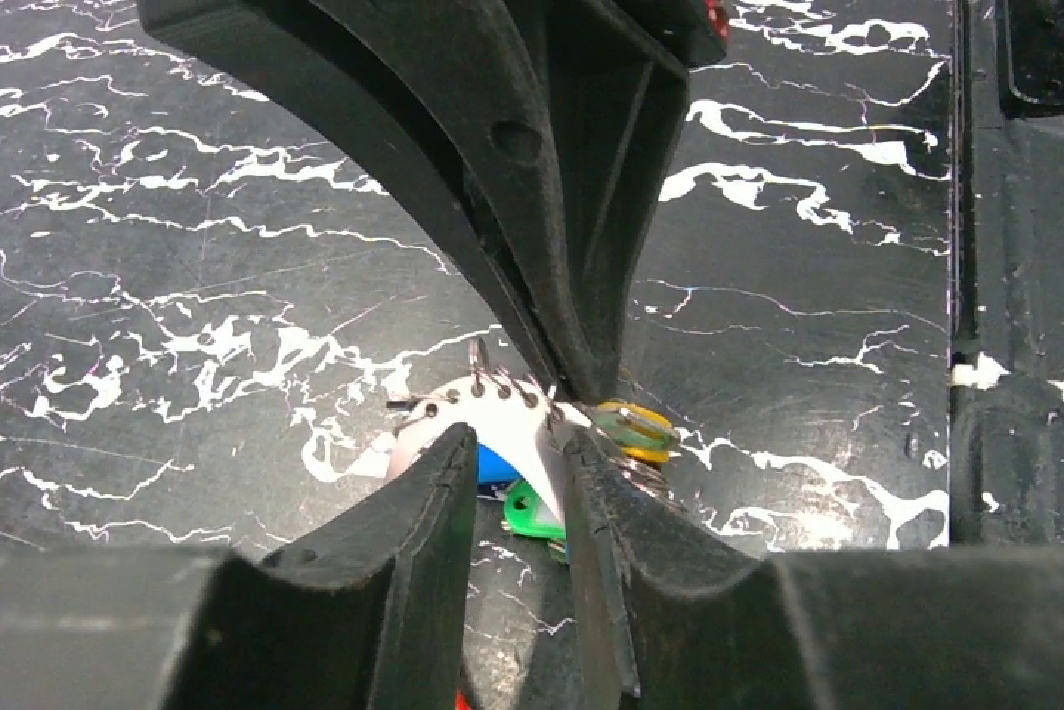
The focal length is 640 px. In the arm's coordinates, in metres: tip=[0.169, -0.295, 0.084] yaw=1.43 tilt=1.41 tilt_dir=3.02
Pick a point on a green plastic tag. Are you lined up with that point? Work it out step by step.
Green plastic tag: pixel (528, 516)
Spot straight below the gripper: (531, 474)
Error right in the picture ≈ -0.005 m
Error up in the picture ≈ -0.001 m
Picture right, in the arm's axes = (cos(yaw), sin(yaw)) = (cos(1.43), sin(1.43)) = (0.140, 0.990)
Picture up, in the arm's axes = (-sin(yaw), cos(yaw)) = (-0.990, 0.140)
Move = error right * picture right + error up * picture up = -0.005 * (0.140, 0.990) + (-0.001) * (-0.990, 0.140) = (0.000, -0.005) m
Target = tip + move = (0.169, -0.295) + (0.000, -0.005) = (0.169, -0.300) m
Length of the move = sqrt(0.000^2 + (-0.005)^2) = 0.005 m
Lined up (within 0.02 m)? 0.005 < 0.02, so yes
